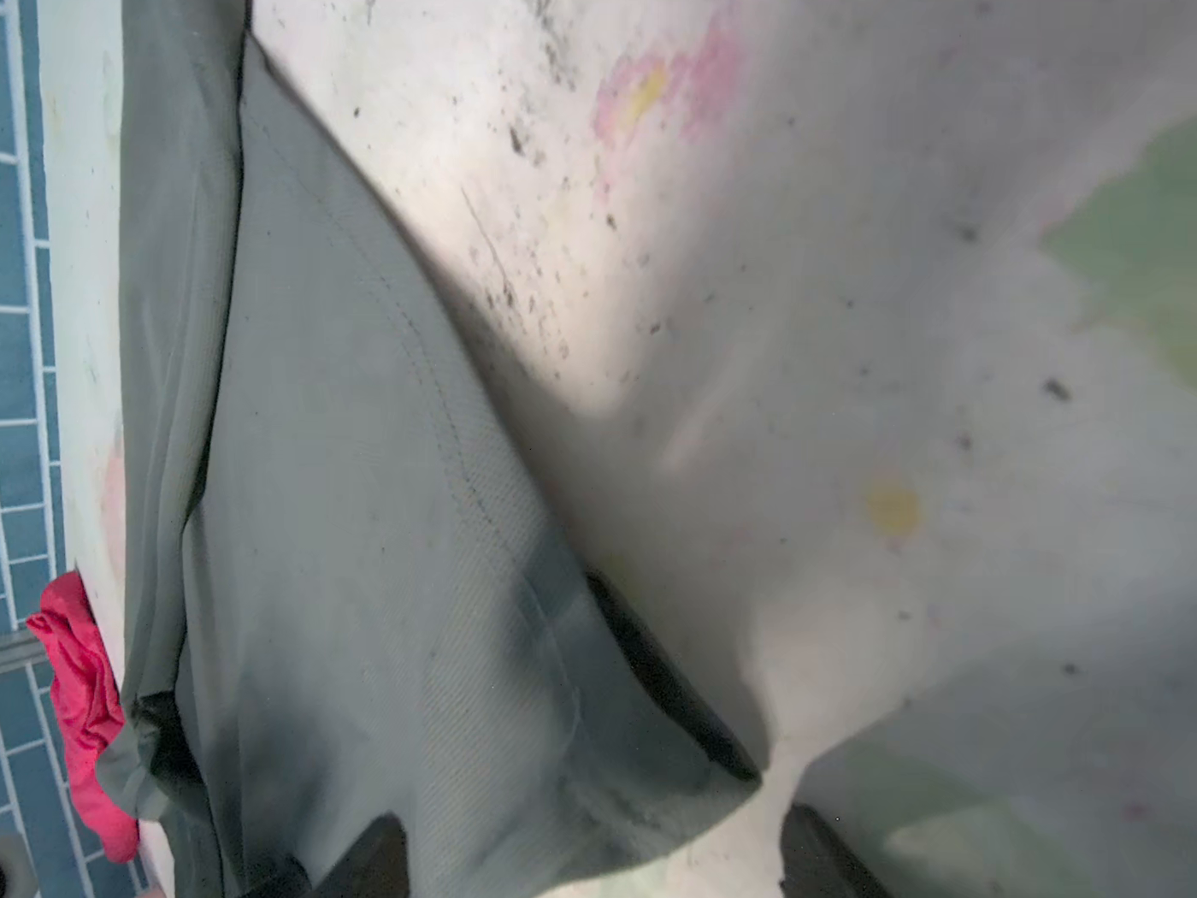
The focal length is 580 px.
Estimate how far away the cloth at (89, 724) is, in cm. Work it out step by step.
Real span: about 29.6 cm
Edge pixels: (53, 581), (124, 862)
Span in the image = sqrt((124 - 53)^2 + (862 - 581)^2) = 290 px
Distance = focal length * real span / span in the image = 580 * 29.6 / 290 = 59.2 cm
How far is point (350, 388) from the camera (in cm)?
16.3
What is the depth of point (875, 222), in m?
0.075
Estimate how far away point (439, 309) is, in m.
0.132
